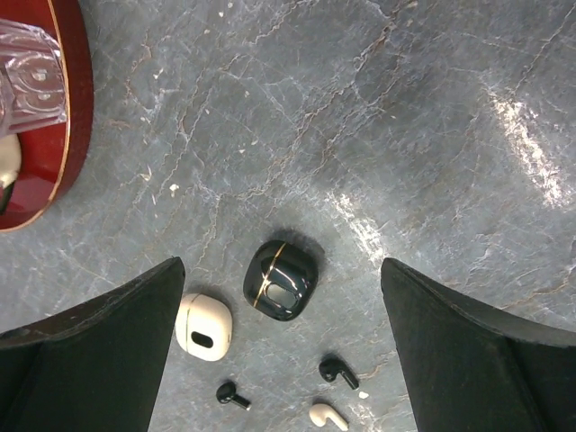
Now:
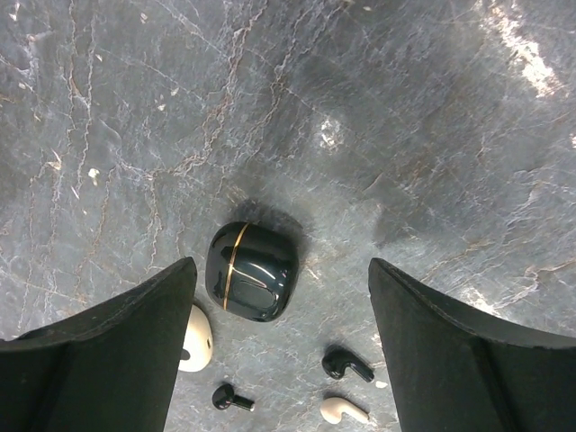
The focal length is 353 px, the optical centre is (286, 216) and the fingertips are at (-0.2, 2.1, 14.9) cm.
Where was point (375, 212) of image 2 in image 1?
[379, 248]
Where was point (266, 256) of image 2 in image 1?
[296, 269]
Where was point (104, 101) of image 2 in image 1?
[201, 139]
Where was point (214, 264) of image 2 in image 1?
[254, 270]
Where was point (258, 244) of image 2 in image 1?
[292, 258]
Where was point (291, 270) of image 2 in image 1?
[311, 283]
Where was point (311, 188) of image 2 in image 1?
[337, 224]
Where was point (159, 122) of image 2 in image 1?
[237, 161]
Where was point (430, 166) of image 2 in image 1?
[421, 222]
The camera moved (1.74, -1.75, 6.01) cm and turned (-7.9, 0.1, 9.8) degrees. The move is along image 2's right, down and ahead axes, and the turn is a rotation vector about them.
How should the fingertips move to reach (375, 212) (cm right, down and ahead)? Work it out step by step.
Match in image 1: (379, 248)
Lens distortion: small
With the camera's turn undone = (379, 248) rotated by (7.9, -0.1, -9.8) degrees = (378, 183)
Parallax in y = 183 - 212 = -29 px
Pixels from centre = 183 - 216 = -33 px
Depth = (focal length * move down - pixels from centre * move ahead) / parallax = (353 * (-1.75) - (-33) * 6.01) / (-29) = (-617.75 - (-198.33)) / (-29) = -419.42 / (-29) = 14.5 cm
Right of the camera = (x - centre x) * depth / focal length = (375 - 286) * 14.5 / 353 = 3.7 cm
Down from the camera = (y - centre y) * depth / focal length = (212 - 216) * 14.5 / 353 = -0.2 cm
Offset = (right, down, depth) - fingertips = (3.7, -0.2, 14.5) - (-0.2, 2.1, 14.9) = (3.9, -2.3, -0.4) cm
Would the fingertips close on that exact spot? maybe
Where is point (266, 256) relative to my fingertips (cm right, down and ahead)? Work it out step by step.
Match in image 1: (296, 269)
Lens distortion: small
With the camera's turn undone = (296, 269) rotated by (7.9, -0.1, -9.8) degrees = (300, 218)
Parallax in y = 218 - 256 = -38 px
Pixels from centre = 218 - 216 = 2 px
Depth = (focal length * move down - pixels from centre * move ahead) / parallax = (353 * (-1.75) - 2 * 6.01) / (-38) = (-617.75 - 12.02) / (-38) = -629.77 / (-38) = 16.6 cm
Right of the camera = (x - centre x) * depth / focal length = (266 - 286) * 16.6 / 353 = -0.9 cm
Down from the camera = (y - centre y) * depth / focal length = (256 - 216) * 16.6 / 353 = 1.9 cm
Offset = (right, down, depth) - fingertips = (-0.9, 1.9, 16.6) - (-0.2, 2.1, 14.9) = (-0.7, -0.2, 1.7) cm
Would the fingertips close on that exact spot? maybe
